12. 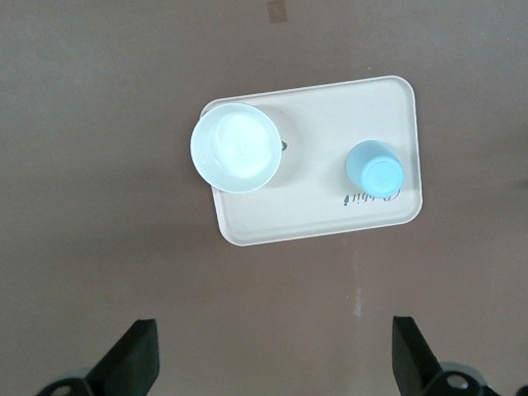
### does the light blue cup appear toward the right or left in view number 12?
Right

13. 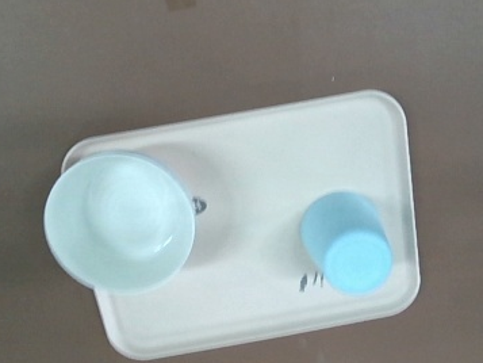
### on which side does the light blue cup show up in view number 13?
Right

